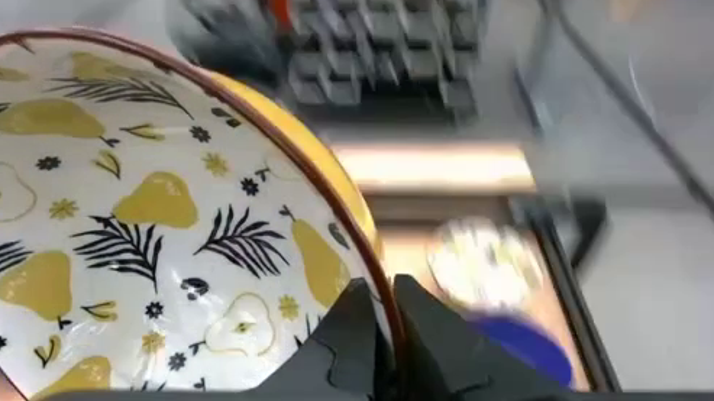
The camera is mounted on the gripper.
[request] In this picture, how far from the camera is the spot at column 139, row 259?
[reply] Around 14.9 centimetres
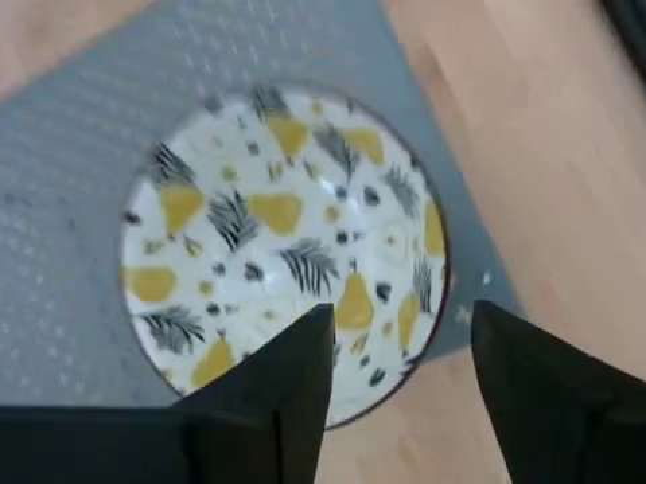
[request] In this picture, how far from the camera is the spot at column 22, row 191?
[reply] Around 25.1 centimetres
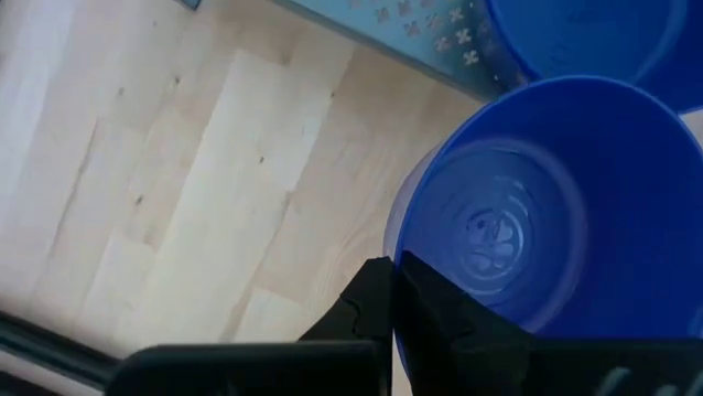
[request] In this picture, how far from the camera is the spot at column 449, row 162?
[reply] Around 12.9 centimetres
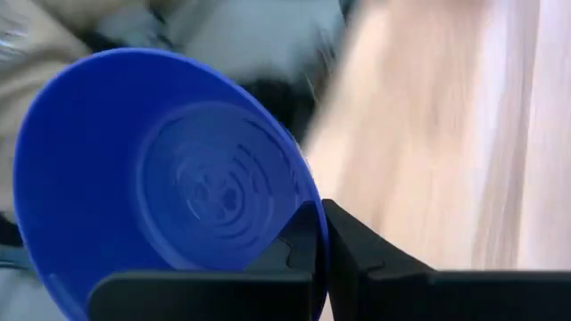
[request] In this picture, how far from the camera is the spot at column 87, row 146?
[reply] Around 13.0 centimetres
